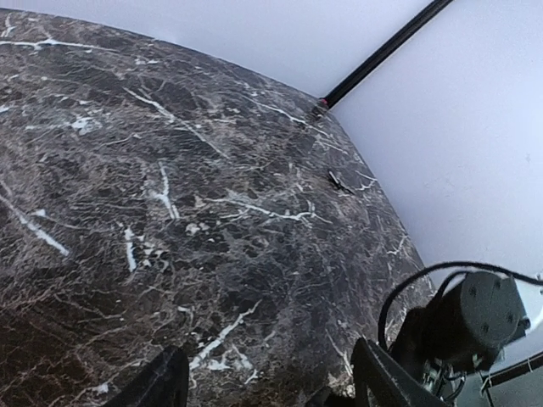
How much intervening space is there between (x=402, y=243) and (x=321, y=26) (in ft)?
1.84

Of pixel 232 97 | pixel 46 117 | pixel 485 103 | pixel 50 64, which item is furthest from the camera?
pixel 485 103

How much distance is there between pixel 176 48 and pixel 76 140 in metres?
0.31

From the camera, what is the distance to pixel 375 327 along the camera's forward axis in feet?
1.26

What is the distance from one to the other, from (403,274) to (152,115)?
53.9 cm

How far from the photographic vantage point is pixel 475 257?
634 mm

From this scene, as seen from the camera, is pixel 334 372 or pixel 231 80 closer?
pixel 334 372

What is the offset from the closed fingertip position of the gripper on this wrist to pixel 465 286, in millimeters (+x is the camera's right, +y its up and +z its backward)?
(133, -1, -66)

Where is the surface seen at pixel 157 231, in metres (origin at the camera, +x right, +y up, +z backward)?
(-0.097, -0.024, -0.250)

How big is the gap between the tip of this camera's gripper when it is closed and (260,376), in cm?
17.1

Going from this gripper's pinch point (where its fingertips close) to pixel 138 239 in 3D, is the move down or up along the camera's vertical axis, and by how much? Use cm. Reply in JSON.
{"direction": "up", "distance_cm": 2.4}

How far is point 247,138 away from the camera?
43.4 centimetres

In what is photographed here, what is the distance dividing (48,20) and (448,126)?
35.87 inches

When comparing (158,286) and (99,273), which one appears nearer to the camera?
(99,273)

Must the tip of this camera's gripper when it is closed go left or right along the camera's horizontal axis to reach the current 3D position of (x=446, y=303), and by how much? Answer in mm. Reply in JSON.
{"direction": "right", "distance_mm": 130}

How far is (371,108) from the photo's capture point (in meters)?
0.83

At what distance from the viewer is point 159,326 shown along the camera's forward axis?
20.3 centimetres

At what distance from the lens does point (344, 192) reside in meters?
0.56

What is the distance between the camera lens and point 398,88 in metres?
0.77

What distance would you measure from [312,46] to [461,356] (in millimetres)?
723

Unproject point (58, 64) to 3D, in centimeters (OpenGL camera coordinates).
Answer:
(-25.0, 17.0, -26.2)

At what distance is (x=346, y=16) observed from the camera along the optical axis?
1.990ft

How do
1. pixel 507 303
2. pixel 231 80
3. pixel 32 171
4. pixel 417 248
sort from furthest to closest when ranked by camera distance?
pixel 417 248 > pixel 231 80 > pixel 32 171 > pixel 507 303

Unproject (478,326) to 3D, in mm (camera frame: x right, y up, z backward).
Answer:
(140, -79, -143)

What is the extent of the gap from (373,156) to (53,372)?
88.5cm

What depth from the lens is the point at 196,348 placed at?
211 mm

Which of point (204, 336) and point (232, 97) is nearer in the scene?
point (204, 336)
